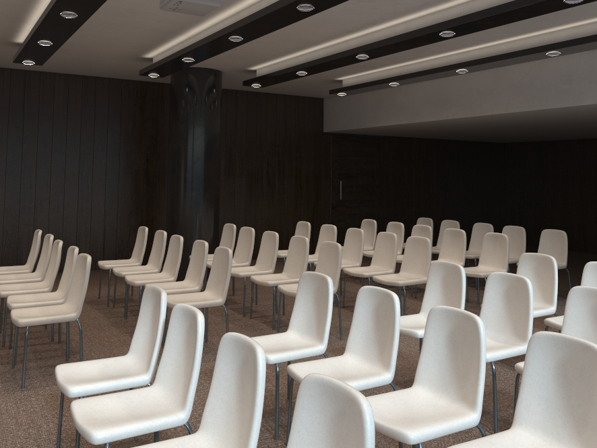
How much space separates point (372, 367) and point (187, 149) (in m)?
5.76

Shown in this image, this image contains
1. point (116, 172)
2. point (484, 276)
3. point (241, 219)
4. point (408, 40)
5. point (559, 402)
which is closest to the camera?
point (559, 402)

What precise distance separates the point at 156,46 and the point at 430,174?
800cm

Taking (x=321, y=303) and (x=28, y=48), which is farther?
(x=28, y=48)

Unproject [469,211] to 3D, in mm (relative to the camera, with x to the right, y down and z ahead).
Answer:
(4032, -305, 14168)

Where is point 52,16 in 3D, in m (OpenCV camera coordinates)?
(-2.16, -1.80, 4.91)

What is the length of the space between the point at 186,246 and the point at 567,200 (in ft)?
29.5

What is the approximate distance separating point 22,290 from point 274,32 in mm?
3659

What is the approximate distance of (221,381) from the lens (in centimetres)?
259

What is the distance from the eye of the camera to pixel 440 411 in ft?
9.68

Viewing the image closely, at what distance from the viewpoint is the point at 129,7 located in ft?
17.7

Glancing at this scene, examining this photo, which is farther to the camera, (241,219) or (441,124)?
(241,219)

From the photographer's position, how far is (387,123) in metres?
10.2

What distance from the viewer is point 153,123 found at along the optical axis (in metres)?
9.97

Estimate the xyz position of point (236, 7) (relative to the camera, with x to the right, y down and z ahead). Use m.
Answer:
(-0.59, -2.05, 5.39)

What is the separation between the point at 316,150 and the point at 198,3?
301 inches

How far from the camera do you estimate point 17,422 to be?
3.86 metres

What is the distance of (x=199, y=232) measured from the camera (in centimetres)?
871

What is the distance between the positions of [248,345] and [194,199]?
21.0ft

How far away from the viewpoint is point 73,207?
942 centimetres

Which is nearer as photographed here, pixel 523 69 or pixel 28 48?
pixel 28 48

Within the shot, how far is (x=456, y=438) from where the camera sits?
3.79 metres

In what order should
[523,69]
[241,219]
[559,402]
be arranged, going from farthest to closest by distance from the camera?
1. [241,219]
2. [523,69]
3. [559,402]
